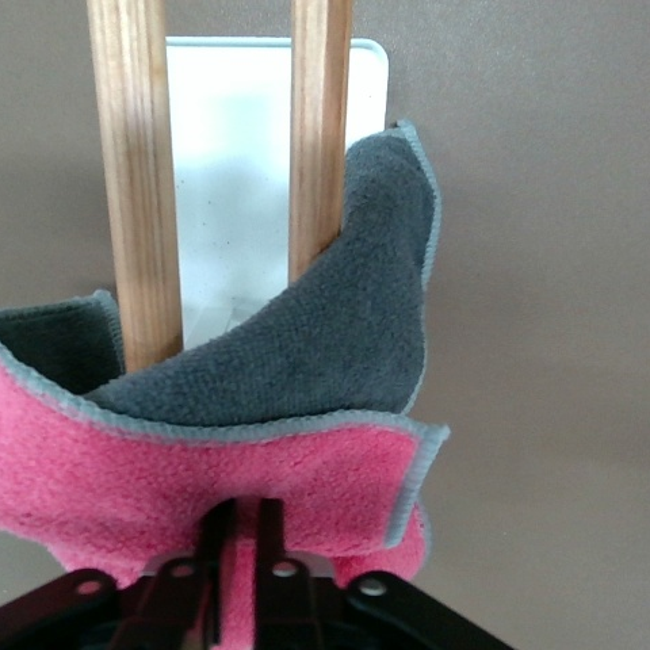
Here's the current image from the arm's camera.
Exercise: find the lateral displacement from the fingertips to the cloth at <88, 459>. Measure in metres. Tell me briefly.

Laterally, the cloth at <88, 459> lies away from the gripper tips by 0.030m to the left.

